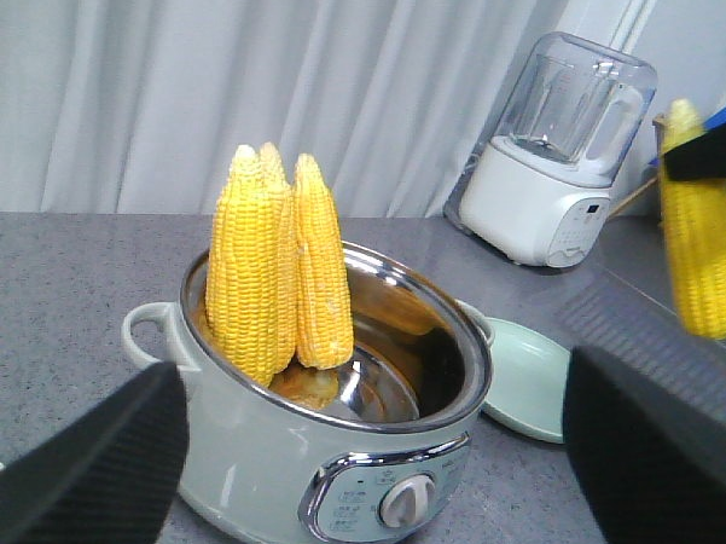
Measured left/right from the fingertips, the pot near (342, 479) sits 0.6 inches to the left.
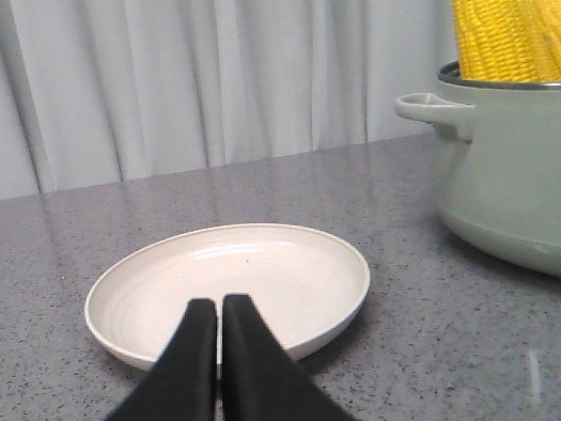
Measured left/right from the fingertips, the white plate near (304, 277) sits 2.8 inches to the right.
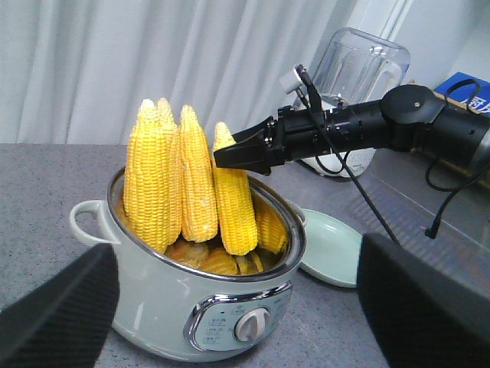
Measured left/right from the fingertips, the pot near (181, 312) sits 1.9 inches to the left.
